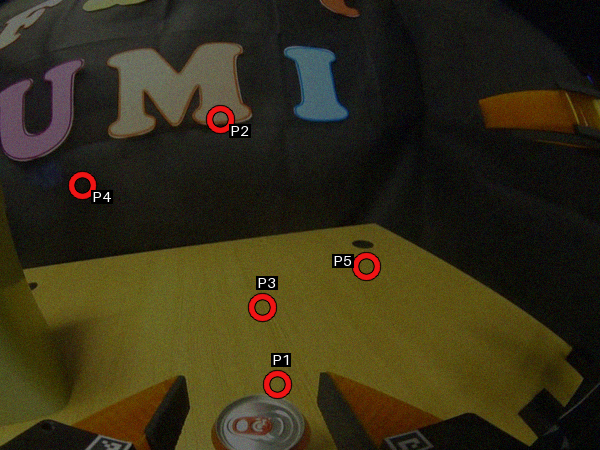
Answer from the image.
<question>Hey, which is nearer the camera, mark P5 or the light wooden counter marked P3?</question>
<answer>the light wooden counter marked P3</answer>
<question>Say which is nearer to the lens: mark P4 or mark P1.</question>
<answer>mark P1</answer>
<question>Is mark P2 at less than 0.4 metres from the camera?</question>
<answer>no</answer>
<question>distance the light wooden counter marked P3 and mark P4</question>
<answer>0.551 metres</answer>
